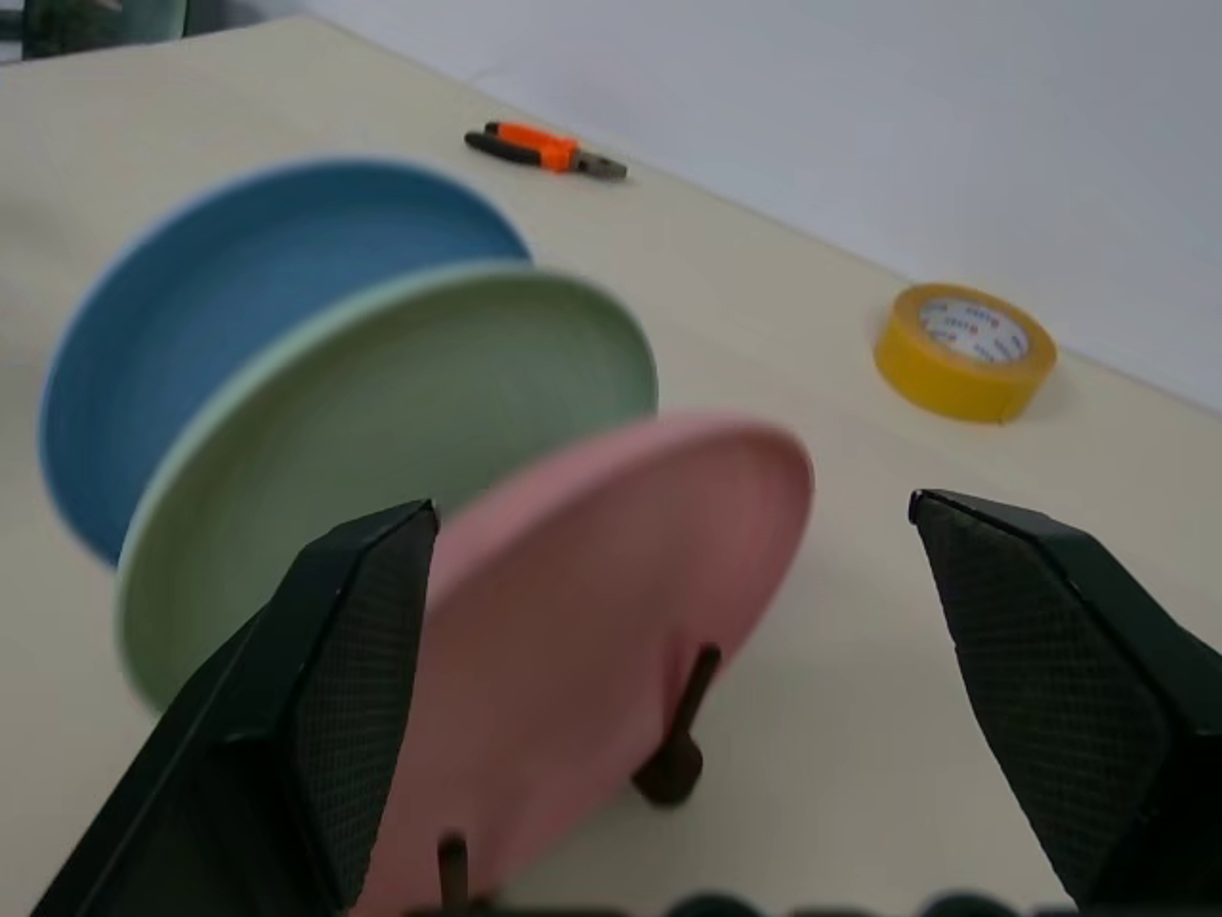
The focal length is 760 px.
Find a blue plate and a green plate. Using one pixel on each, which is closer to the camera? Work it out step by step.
Blue plate: at (273, 247), depth ≈ 23.1 cm
Green plate: at (447, 377), depth ≈ 18.2 cm
Comparison: 18.2 < 23.1
Closer to the camera: green plate
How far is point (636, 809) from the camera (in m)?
0.277
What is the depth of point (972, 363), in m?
0.469
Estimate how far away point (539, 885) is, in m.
0.257
